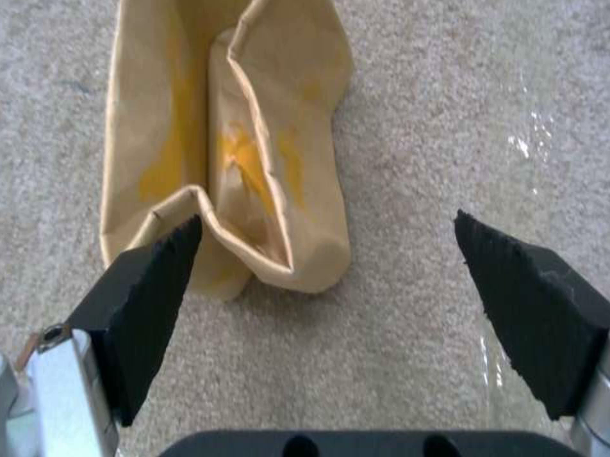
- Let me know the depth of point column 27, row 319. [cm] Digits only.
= 16.2
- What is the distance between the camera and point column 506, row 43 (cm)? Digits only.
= 20.5
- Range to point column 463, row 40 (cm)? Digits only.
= 20.5
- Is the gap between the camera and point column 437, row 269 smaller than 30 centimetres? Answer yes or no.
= yes
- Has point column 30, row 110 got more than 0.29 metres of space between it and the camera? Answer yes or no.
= no
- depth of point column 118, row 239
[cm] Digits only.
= 11.5
